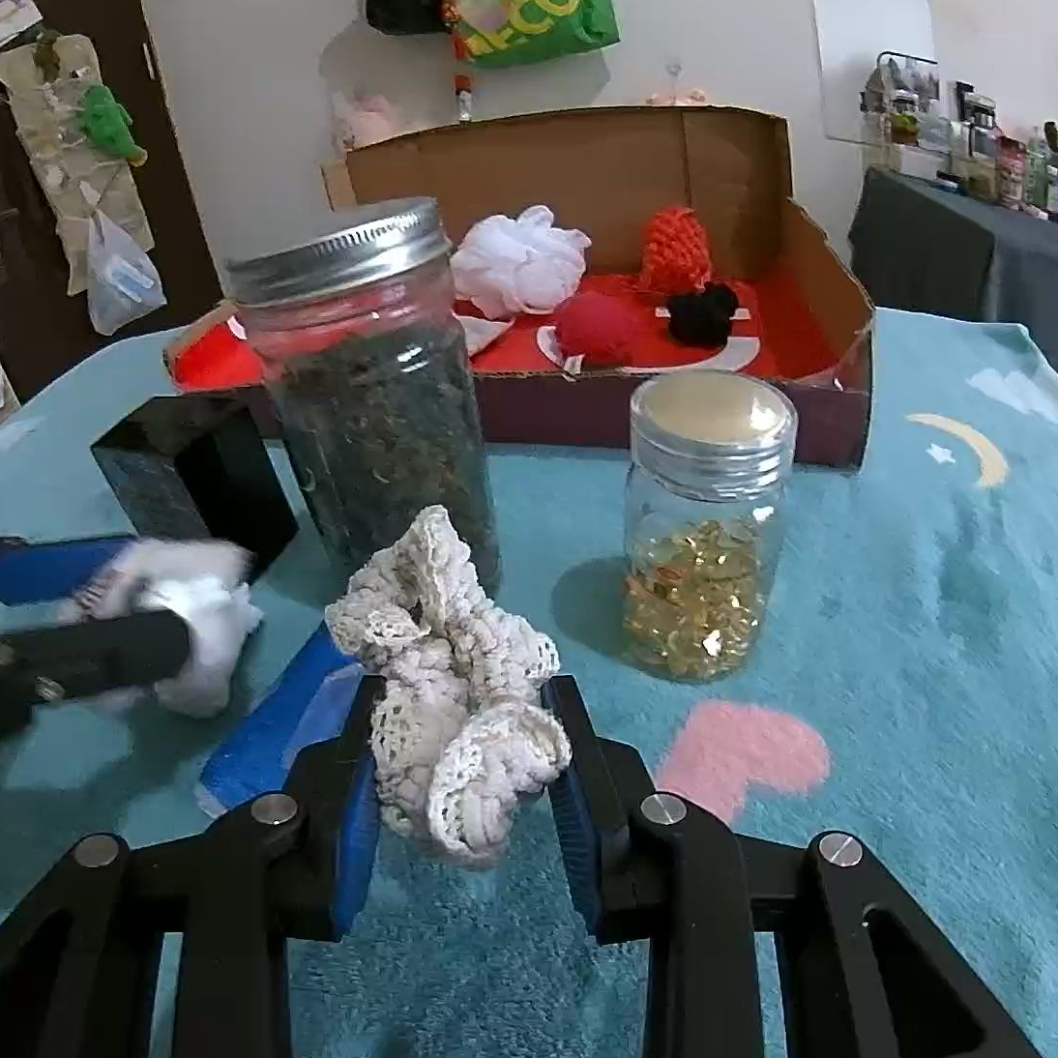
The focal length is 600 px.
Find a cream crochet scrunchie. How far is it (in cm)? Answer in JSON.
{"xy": [465, 739], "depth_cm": 8.5}
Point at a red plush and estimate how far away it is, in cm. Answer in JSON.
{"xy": [674, 259], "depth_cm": 34.5}
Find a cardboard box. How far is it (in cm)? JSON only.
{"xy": [604, 167], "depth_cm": 37.6}
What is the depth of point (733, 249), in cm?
38.1
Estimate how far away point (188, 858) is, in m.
0.07
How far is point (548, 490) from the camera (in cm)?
24.1
